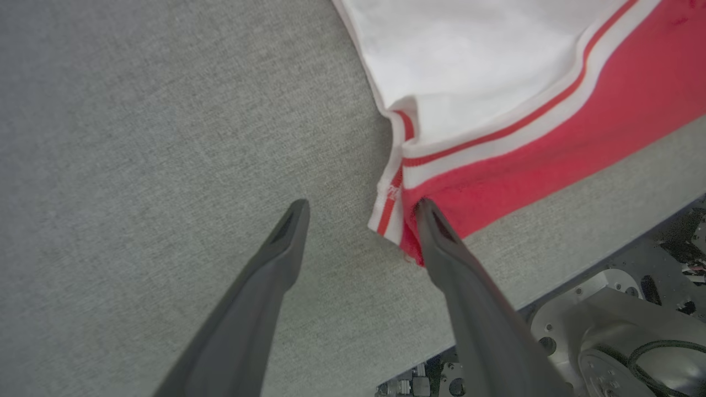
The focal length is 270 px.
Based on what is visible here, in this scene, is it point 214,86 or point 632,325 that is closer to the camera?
point 214,86

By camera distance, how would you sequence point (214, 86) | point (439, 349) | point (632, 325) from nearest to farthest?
point (214, 86) → point (439, 349) → point (632, 325)

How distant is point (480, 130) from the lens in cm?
12.3

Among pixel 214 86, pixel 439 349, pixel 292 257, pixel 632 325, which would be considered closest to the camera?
pixel 292 257

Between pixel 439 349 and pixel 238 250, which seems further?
pixel 439 349

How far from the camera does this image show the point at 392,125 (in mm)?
121

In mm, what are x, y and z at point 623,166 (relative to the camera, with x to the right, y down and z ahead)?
(151, -12, 144)

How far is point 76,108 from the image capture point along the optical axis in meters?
0.12

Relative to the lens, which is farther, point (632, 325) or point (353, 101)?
point (632, 325)

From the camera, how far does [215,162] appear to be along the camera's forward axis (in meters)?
0.12

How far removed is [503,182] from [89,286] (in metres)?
0.21

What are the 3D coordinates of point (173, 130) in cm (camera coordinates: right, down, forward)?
(-8.0, -2.6, 11.9)

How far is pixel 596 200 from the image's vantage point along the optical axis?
5.71 inches

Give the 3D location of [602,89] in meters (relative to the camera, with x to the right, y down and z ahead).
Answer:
(0.123, -0.049, 0.128)

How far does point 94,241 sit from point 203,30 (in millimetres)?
109

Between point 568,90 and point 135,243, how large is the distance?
8.58 inches

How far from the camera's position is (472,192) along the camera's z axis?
5.07 inches

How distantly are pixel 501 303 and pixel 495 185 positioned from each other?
8.1cm

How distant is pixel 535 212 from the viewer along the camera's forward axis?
0.14 meters

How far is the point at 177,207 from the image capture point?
0.399ft

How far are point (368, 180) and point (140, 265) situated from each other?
0.11 meters

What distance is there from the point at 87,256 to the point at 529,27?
0.23 metres

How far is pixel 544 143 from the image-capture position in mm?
127
